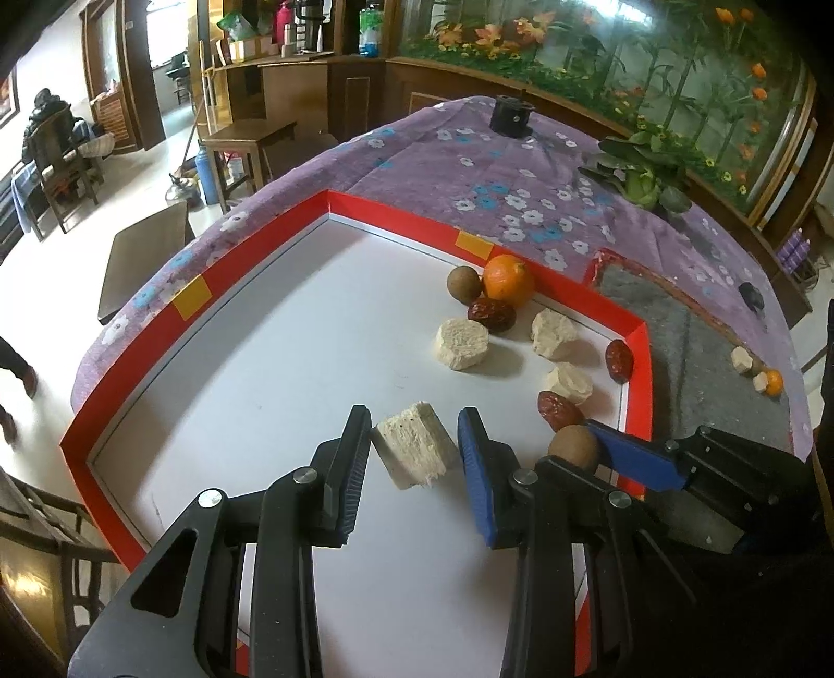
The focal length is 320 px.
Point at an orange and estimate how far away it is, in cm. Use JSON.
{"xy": [508, 278], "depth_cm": 17.5}
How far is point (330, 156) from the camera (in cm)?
28.4
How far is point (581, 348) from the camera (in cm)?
18.5
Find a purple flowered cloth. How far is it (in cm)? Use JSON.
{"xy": [438, 163], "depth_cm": 31.7}
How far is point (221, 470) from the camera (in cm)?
11.8
